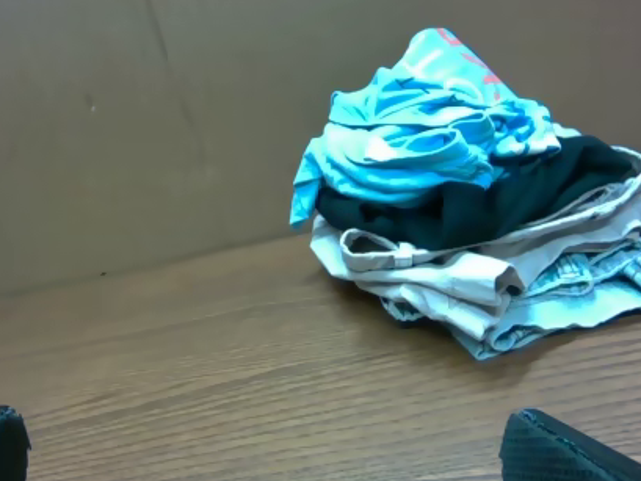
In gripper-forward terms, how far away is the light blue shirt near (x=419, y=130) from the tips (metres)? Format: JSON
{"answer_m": 0.323}
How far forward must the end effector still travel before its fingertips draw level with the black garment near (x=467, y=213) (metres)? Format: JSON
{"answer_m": 0.250}
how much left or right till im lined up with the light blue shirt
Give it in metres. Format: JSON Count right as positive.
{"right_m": 0.118}
